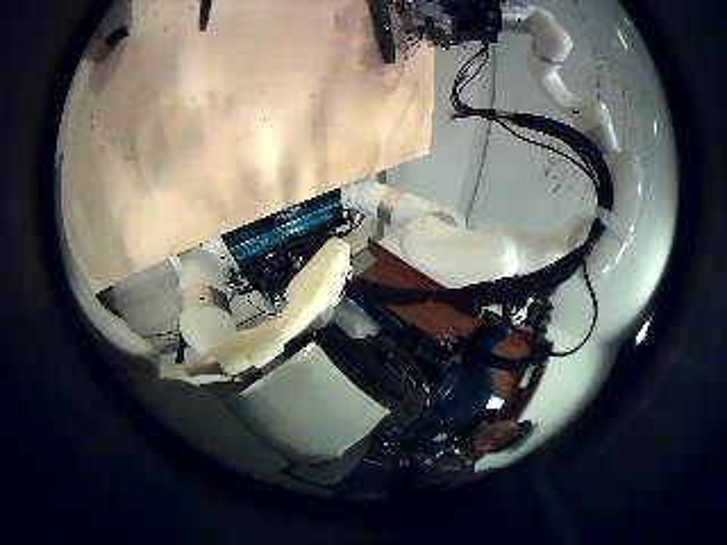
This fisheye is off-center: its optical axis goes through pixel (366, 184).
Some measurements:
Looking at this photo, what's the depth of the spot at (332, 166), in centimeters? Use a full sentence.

From where the picture was taken, the spot at (332, 166) is about 39.2 cm away.

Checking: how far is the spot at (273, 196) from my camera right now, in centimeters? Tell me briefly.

The depth of the spot at (273, 196) is 31.3 cm.

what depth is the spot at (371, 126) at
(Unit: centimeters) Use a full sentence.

The range from the camera to the spot at (371, 126) is 43.5 cm.

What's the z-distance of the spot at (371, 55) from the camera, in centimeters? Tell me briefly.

The depth of the spot at (371, 55) is 35.6 cm.

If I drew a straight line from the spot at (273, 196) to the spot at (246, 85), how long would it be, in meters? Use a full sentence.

The estimated distance from the spot at (246, 85) to the spot at (273, 196) is 0.208 m.

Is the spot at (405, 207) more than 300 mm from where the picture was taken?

yes

